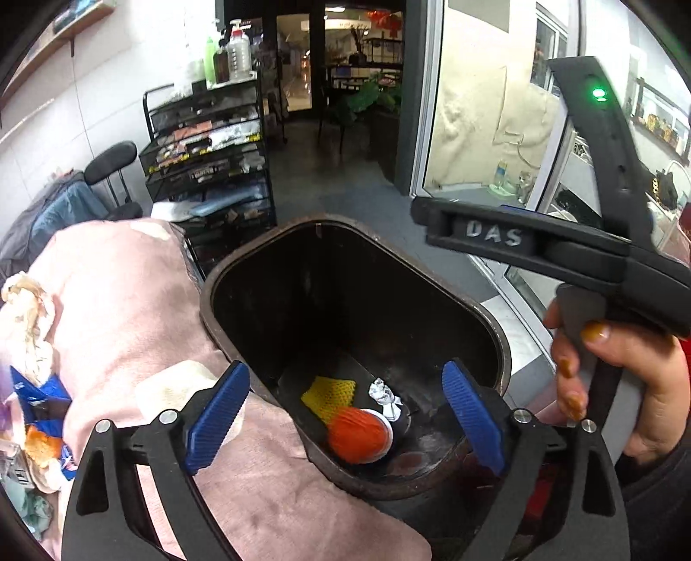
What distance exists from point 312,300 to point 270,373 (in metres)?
0.164

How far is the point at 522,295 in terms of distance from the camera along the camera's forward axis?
967 mm

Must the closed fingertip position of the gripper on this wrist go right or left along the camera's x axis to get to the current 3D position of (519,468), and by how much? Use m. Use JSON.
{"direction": "right", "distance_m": 0.044}

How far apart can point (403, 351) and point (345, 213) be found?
122.8cm

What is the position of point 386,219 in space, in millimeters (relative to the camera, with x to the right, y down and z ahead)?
(223, -396, 1435)

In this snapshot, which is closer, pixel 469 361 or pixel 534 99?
pixel 469 361

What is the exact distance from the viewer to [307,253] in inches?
13.48

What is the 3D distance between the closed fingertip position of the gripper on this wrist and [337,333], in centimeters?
38.0

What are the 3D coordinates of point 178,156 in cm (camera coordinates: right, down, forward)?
(-40.8, -32.4, 48.8)

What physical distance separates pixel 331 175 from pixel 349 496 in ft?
6.655

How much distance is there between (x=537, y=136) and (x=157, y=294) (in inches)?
95.58

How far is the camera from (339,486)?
14.2cm

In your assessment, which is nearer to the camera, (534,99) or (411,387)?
(411,387)

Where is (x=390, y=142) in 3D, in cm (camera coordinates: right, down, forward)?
(31.1, -106.0, 167.7)

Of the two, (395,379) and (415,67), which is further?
(415,67)

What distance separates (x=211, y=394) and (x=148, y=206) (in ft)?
4.438

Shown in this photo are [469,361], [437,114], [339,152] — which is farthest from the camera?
[339,152]

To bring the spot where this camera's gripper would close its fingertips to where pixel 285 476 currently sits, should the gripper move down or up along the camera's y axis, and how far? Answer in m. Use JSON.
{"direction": "down", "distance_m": 0.073}

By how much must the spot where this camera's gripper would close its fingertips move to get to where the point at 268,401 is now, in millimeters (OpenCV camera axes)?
(-56, 45, 43)

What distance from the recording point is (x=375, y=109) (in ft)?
5.377

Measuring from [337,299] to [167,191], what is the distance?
528 millimetres

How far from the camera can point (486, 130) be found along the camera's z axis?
4.329 feet

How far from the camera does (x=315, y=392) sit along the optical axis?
0.462m

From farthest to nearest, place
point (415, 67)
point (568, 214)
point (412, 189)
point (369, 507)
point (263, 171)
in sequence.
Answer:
1. point (412, 189)
2. point (415, 67)
3. point (568, 214)
4. point (263, 171)
5. point (369, 507)

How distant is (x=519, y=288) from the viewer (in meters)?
0.992

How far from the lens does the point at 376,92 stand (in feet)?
4.977

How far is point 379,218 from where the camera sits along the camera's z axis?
144.4 centimetres
